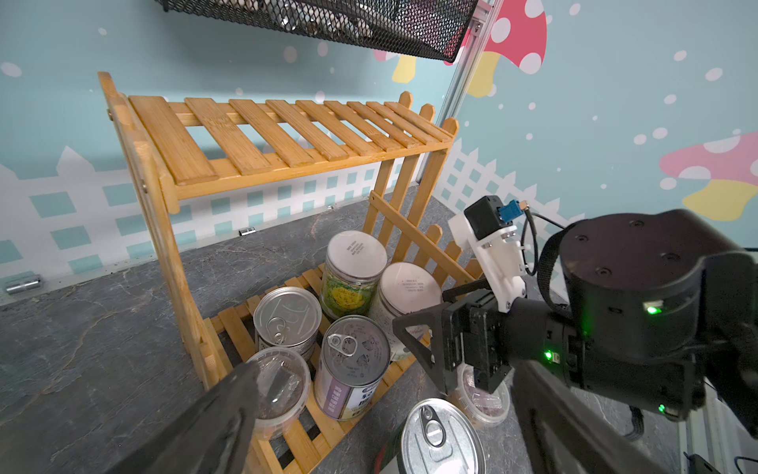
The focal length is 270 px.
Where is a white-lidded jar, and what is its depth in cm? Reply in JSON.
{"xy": [356, 254], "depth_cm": 36.3}
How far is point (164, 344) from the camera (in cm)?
32.5
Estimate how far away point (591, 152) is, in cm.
57.2
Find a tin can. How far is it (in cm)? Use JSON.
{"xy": [353, 362], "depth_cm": 27.1}
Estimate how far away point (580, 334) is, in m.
0.19
